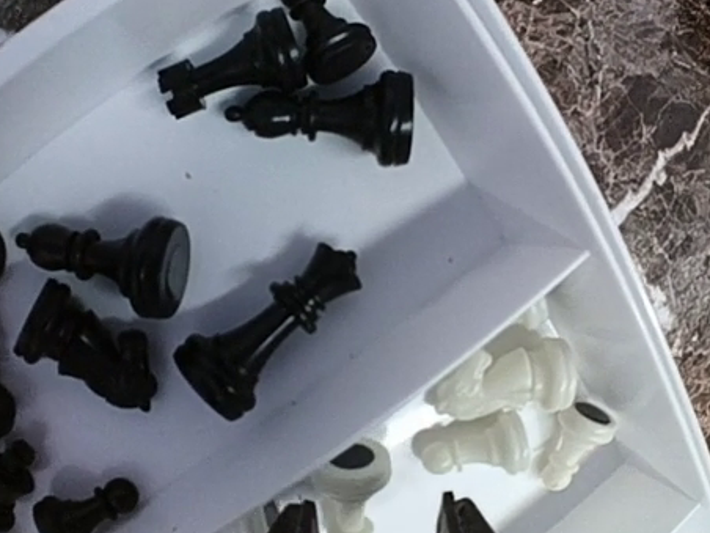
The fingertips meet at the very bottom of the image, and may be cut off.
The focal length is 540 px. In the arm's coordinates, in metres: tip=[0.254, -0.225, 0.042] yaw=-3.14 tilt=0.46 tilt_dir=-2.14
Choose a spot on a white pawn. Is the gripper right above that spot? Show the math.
White pawn: pixel (585, 428)
Spot straight below the gripper: (361, 490)
Error right in the image ≈ 0.057 m
Error up in the image ≈ 0.005 m
Image right, in the arm's axes = (cos(yaw), sin(yaw)) = (cos(-3.14), sin(-3.14)) = (-1.000, -0.002)
Image up, in the arm's axes = (-sin(yaw), cos(yaw)) = (0.002, -1.000)
Move = error right × image right + error up × image up = 0.057 × (-1.000, -0.002) + 0.005 × (0.002, -1.000) = (-0.057, -0.005) m
New position = tip + move = (0.254, -0.225) + (-0.057, -0.005) = (0.197, -0.230) m
Distance to move = √((-0.057)² + (-0.005)²) = 0.057 m
Lined up (within 0.02 m)? 0.057 ≥ 0.02, so no
